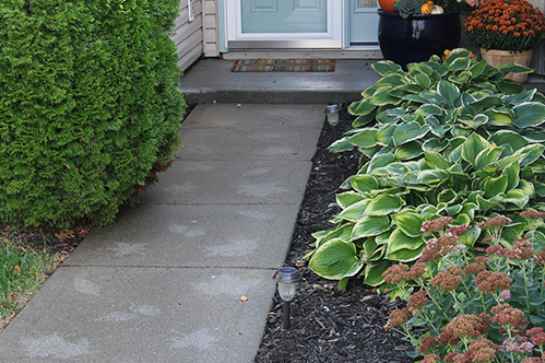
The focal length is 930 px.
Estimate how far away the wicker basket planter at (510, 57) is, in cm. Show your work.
Edges: (480, 53), (532, 54)
Real size ≈ 38.4 cm
Size in pixels = √((532 − 480)² + (54 − 53)²) = 52 px
Distance from the camera = focal length × real size / size in pixels = 930 × 38.4 / 52 = 686.8 cm
